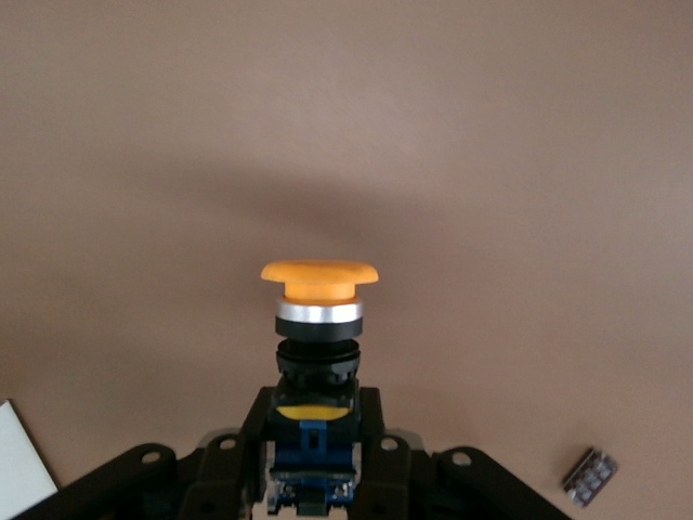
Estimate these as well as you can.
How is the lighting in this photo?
The lighting is soft and somewhat dim, with a blurry shadow on the surface.
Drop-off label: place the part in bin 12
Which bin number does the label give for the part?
Bin 12
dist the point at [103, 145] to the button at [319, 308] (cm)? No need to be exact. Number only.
34
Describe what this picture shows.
A black gripper holds an orange-topped push button over a plain brownish surface, with a small dark object at the lower right and a white corner at the lower left.
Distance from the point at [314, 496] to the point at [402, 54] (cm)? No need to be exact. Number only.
35
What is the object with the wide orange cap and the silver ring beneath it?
A mushroom-head push button
